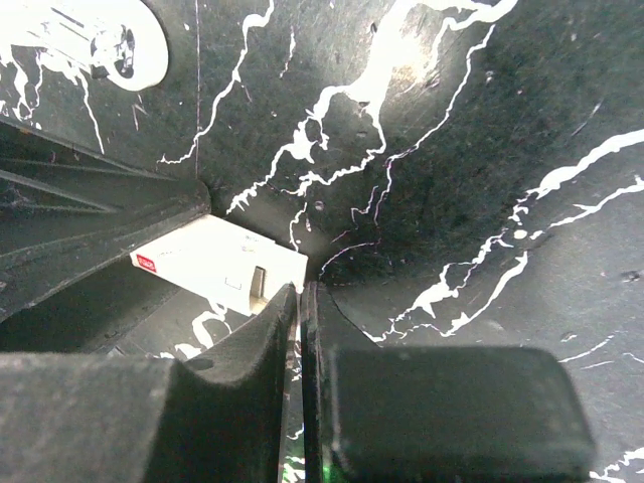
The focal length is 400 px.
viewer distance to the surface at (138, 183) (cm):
13.8
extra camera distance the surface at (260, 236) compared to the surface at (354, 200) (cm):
2.8
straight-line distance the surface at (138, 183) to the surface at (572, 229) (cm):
13.5
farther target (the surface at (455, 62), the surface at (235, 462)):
surface at (455, 62)
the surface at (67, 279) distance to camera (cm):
10.9
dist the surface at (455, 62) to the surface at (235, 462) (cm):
9.4
